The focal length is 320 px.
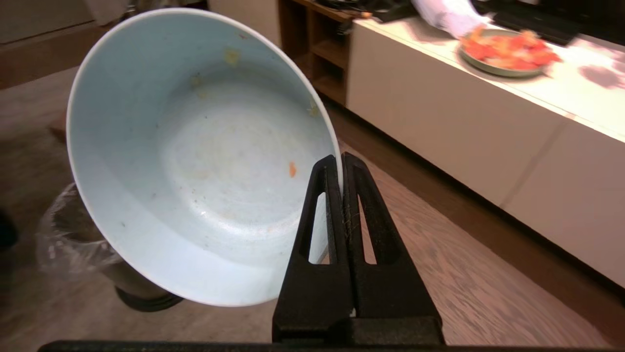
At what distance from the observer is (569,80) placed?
67.5cm

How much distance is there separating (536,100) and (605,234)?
0.32m

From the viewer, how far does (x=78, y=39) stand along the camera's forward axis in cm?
173.8

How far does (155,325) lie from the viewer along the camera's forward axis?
2.436 feet

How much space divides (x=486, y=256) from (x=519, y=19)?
0.65 meters

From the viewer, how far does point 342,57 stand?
1.04m

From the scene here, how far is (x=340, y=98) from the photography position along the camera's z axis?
3.752 ft

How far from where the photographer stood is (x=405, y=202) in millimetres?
988

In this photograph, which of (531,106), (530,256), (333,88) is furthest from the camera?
(333,88)

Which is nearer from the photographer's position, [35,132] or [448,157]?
[448,157]

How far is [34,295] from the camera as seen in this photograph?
81.1 cm

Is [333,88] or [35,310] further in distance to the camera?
[333,88]

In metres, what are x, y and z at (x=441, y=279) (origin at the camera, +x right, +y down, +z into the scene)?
(0.334, 0.265, 0.823)

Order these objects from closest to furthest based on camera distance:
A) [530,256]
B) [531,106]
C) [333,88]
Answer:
[531,106] → [530,256] → [333,88]

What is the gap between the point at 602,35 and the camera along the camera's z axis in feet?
2.64

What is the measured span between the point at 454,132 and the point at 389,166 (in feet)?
0.98

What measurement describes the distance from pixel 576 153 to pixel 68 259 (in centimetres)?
94.4

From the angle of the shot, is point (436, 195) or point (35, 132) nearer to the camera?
point (436, 195)

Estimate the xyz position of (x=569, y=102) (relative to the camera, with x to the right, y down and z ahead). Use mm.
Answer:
(512, -152, 626)

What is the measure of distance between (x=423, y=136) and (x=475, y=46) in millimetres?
269

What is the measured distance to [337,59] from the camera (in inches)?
41.04

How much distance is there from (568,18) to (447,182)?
1.771 feet

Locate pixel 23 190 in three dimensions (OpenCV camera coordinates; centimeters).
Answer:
(-97.1, 4.2, 104.6)
